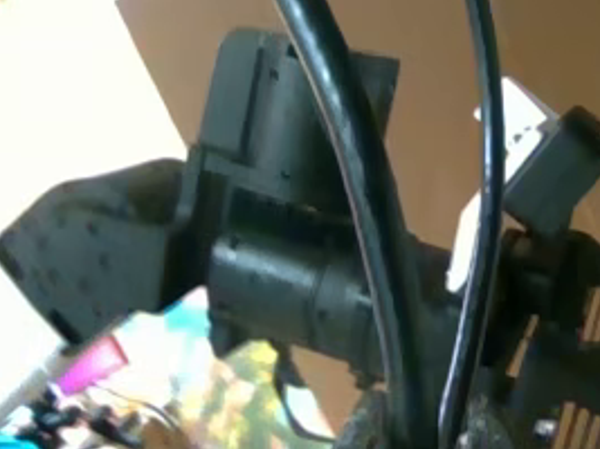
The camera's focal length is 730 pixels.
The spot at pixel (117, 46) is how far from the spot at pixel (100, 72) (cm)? 10.7 centimetres
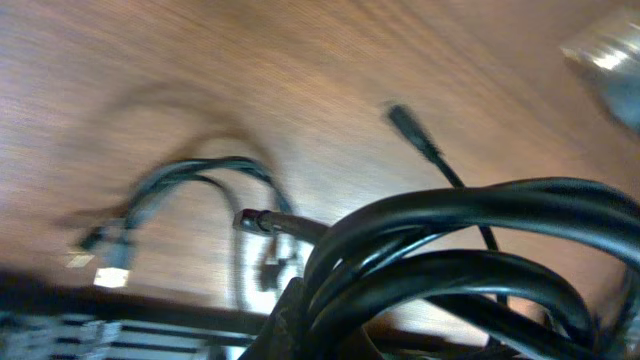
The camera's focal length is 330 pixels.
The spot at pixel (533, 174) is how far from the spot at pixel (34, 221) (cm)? 52.0 centimetres
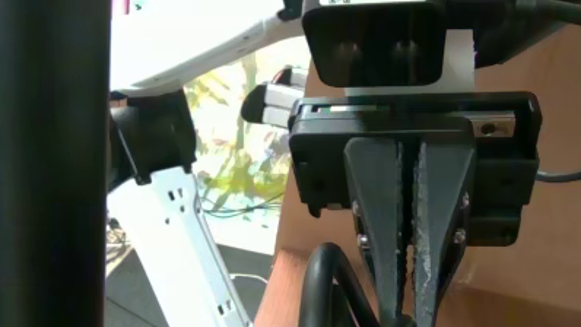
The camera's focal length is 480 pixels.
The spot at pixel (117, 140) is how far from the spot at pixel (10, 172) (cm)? 33.6 centimetres
